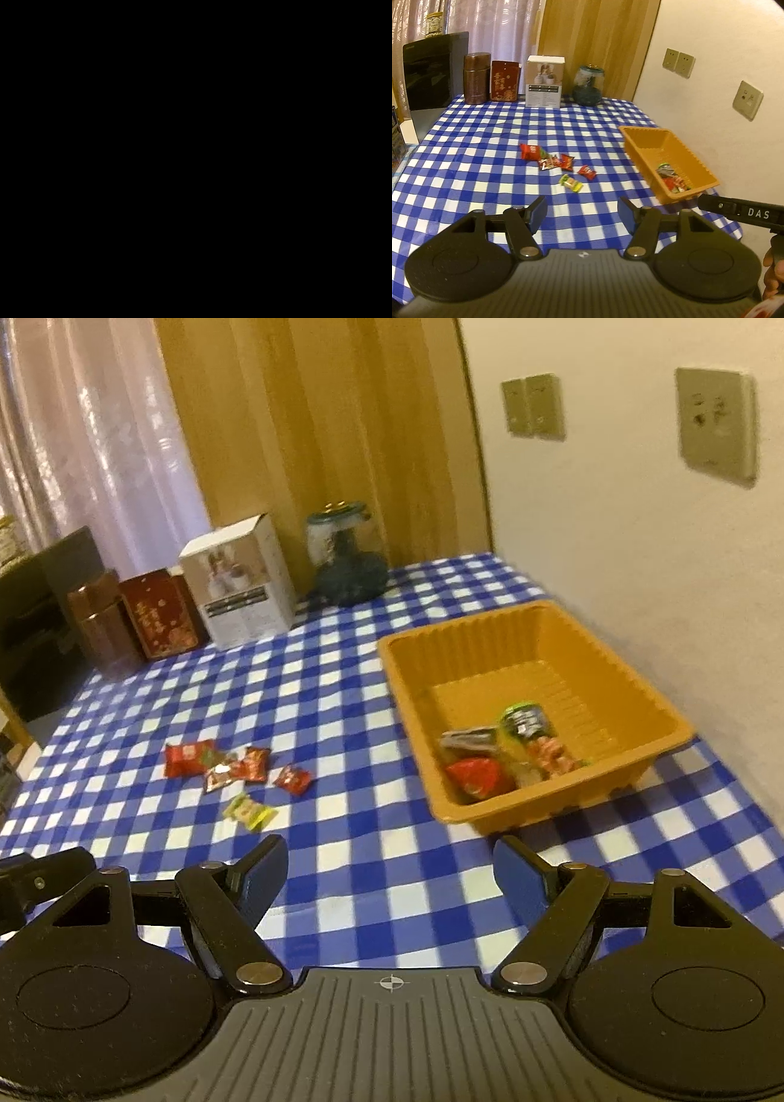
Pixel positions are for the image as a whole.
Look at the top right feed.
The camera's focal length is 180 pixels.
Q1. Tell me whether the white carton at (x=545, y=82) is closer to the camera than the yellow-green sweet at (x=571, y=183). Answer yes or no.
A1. No.

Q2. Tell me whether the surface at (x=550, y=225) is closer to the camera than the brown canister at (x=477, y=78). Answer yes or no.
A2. Yes.

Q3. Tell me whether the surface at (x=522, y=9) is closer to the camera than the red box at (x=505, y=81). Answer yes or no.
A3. No.

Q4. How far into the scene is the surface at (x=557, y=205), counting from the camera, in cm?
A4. 34.7cm.

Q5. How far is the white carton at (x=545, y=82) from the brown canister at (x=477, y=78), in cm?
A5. 26.6cm.

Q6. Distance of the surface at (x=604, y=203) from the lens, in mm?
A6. 371mm.

